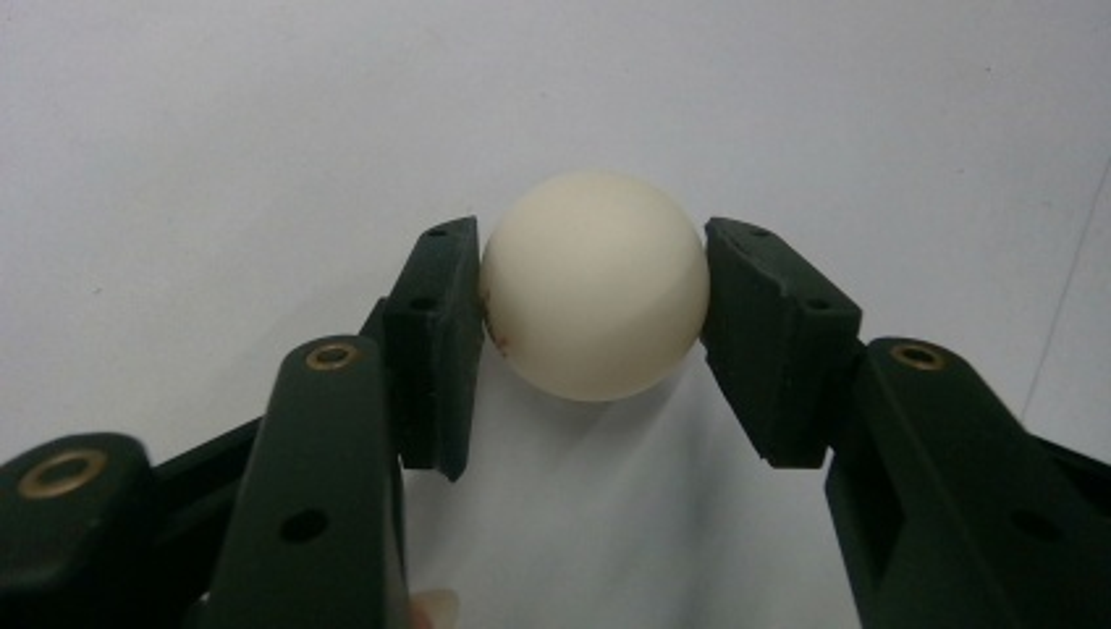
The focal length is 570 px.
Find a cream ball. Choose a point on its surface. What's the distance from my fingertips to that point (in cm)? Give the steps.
Where the fingertips would meet: pixel (580, 289), depth ≈ 10.8 cm
Cream ball: pixel (593, 284), depth ≈ 7.7 cm
Forward = object depth - fingertip depth = 7.7 - 10.8 = -3.1 cm
Right of the fingertips ≈ 0.0 cm
Down from the fingertips ≈ 0.1 cm
Distance = sqrt(forward^2 + right^2 + down^2) = sqrt((-3.1)^2 + 0.0^2 + 0.1^2) = 3.1 cm
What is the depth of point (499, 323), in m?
0.085
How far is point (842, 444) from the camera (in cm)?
8.0
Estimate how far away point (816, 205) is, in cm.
14.4
